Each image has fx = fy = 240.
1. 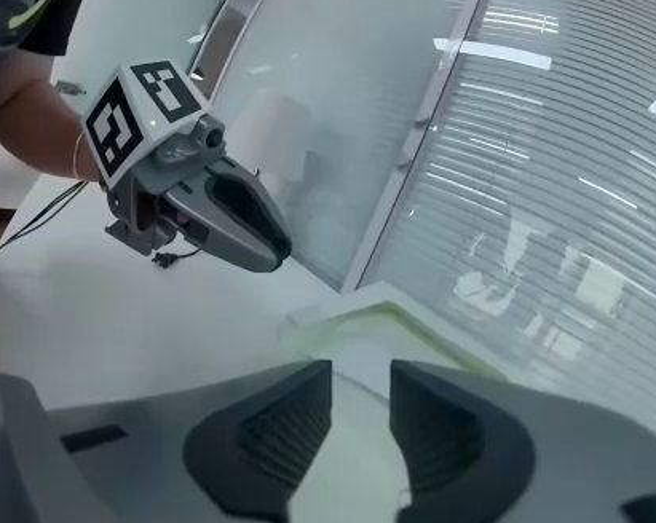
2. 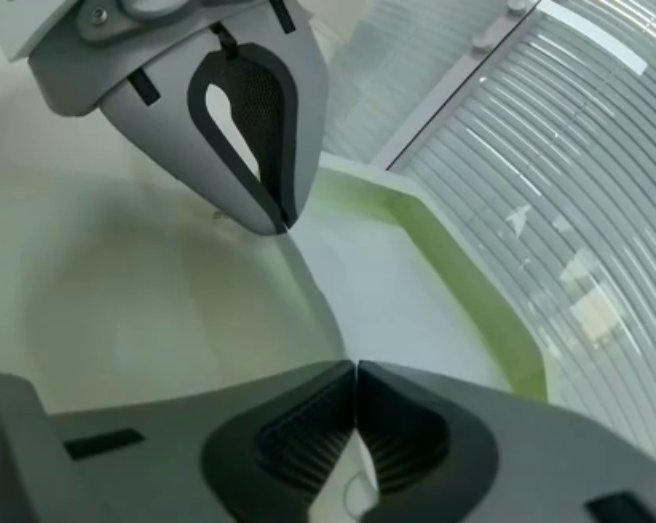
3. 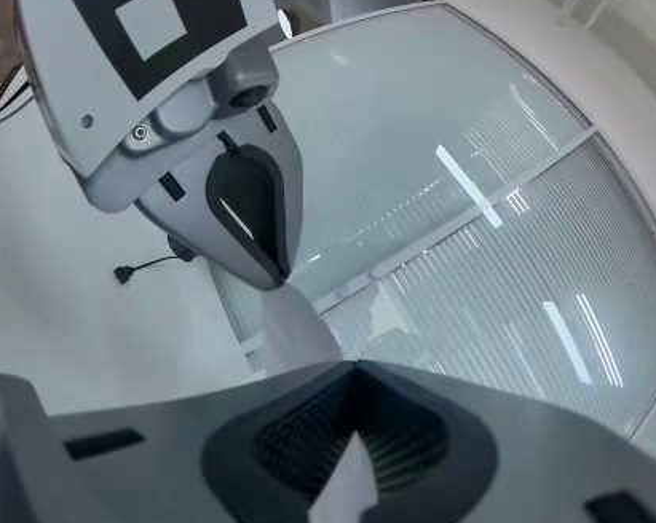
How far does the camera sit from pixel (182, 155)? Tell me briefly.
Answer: The scene depth at pixel (182, 155) is 90 mm.
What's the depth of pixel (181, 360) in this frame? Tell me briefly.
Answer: The camera sees pixel (181, 360) at a depth of 392 mm.
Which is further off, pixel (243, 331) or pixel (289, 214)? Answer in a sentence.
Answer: Comparing how far pixel (243, 331) and pixel (289, 214) are from the camera, the farther is pixel (243, 331).
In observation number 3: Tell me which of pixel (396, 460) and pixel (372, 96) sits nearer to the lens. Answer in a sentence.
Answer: Of pixel (396, 460) and pixel (372, 96), the one in front from the camera's view is pixel (396, 460).
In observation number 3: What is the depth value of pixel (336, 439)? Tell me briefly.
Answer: The distance from the camera to pixel (336, 439) is 89 mm.
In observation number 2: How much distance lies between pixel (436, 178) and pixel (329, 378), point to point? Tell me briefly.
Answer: The straight-line distance between pixel (436, 178) and pixel (329, 378) is 338 mm.
